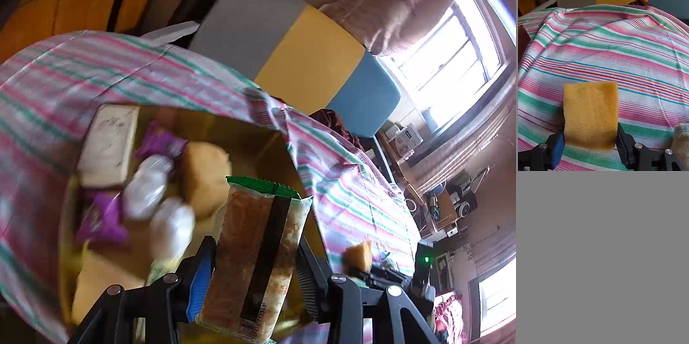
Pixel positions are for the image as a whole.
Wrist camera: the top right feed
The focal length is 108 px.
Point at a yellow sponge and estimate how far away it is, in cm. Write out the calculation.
Position in the image: (590, 114)
Endpoints: (590, 81), (590, 150)
Apparent size = 150 - 81 = 69 px
Real size ≈ 6.9 cm
Distance from the camera = focal length * real size / apparent size = 108 * 6.9 / 69 = 10.8 cm
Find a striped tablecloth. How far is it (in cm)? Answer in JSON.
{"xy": [643, 61], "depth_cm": 16.2}
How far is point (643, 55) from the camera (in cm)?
16.9
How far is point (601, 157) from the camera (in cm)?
10.8
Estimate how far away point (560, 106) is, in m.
0.14
